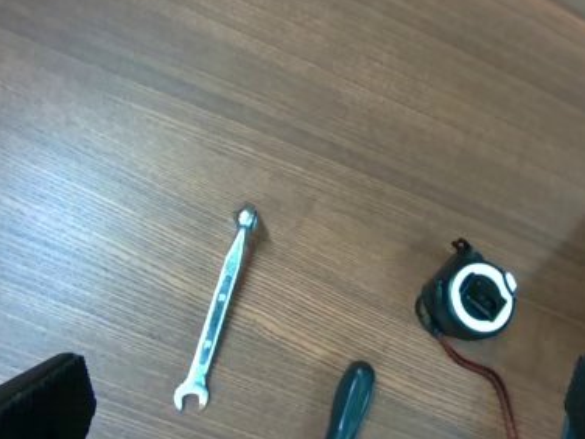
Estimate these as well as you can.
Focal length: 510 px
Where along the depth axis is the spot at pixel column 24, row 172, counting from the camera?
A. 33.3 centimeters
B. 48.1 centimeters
A.
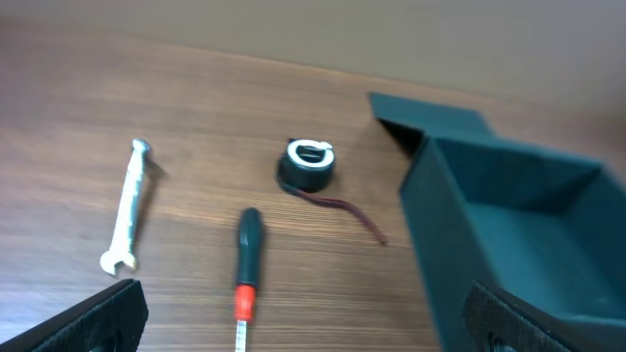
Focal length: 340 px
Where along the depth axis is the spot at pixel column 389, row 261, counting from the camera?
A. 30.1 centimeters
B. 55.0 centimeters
A.
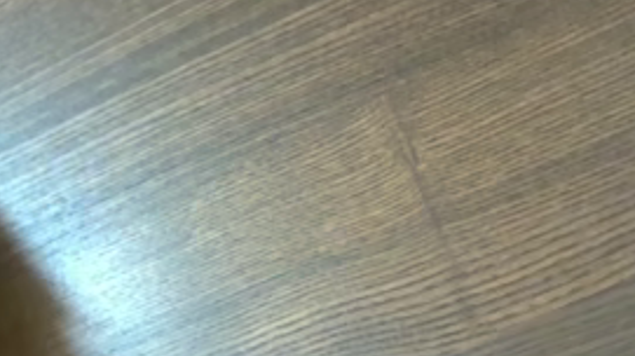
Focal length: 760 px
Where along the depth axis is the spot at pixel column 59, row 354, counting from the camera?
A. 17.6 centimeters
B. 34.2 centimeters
B.
